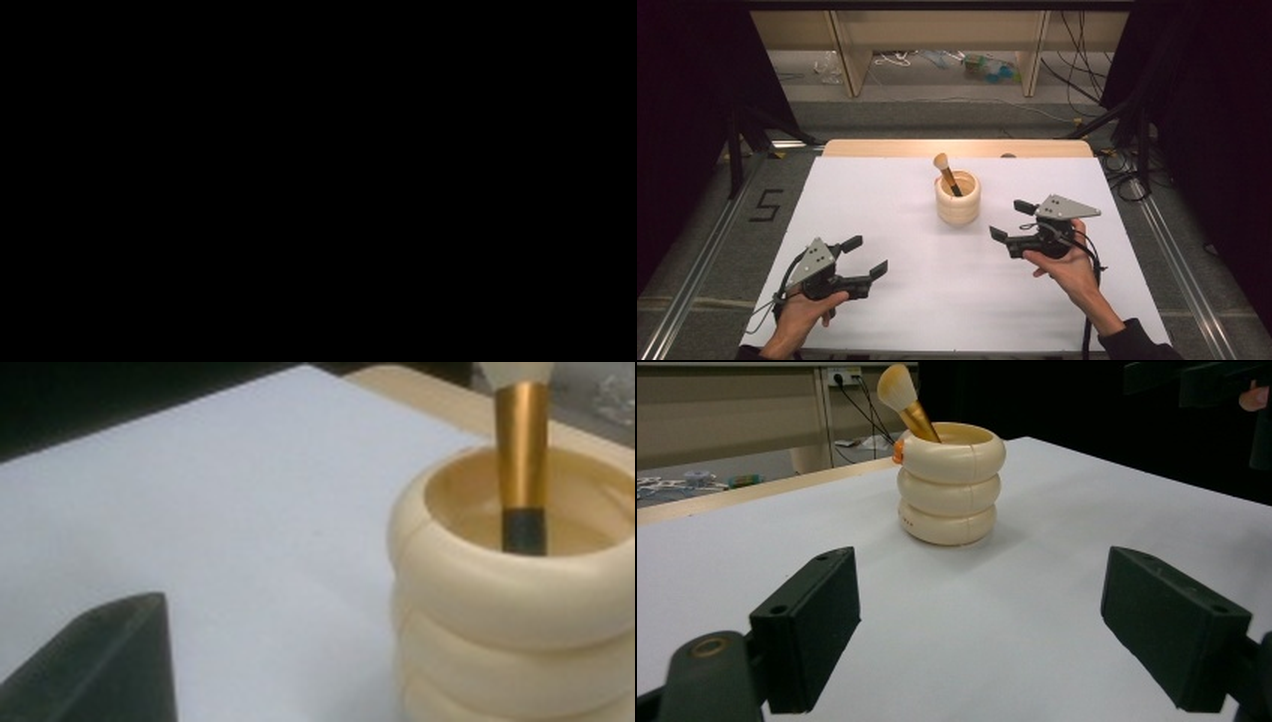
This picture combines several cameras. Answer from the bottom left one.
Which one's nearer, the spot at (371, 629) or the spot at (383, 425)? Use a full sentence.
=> The spot at (371, 629) and the spot at (383, 425) differ in depth, and the closer of them is the spot at (371, 629).
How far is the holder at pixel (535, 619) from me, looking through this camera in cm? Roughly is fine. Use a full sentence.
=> The holder at pixel (535, 619) lies at roughly 21 centimeters from the camera.
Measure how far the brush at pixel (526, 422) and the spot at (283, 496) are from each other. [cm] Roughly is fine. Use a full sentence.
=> Between the brush at pixel (526, 422) and the spot at (283, 496), the distance is 22 centimeters.
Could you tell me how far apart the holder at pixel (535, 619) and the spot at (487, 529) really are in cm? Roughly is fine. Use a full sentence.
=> Between the holder at pixel (535, 619) and the spot at (487, 529), the distance is 9 centimeters.
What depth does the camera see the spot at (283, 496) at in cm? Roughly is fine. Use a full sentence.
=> Along the camera's viewing axis, the spot at (283, 496) is 46 centimeters out.
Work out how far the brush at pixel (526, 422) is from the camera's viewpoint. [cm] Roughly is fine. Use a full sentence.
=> The brush at pixel (526, 422) is at a depth of 26 centimeters.
